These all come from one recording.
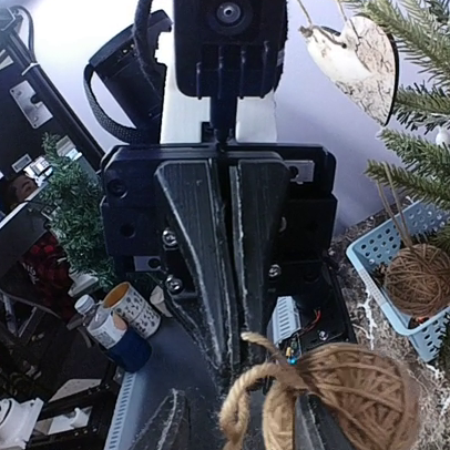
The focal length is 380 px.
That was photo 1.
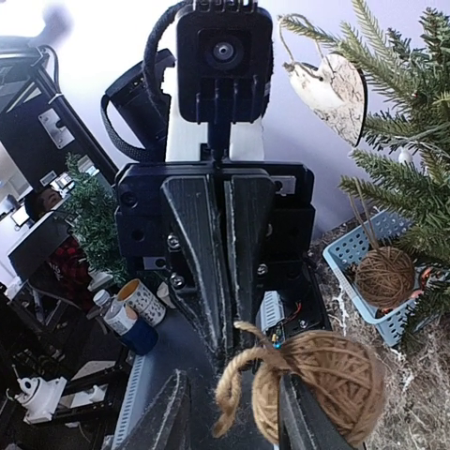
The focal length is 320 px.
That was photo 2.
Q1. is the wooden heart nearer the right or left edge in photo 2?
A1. Right.

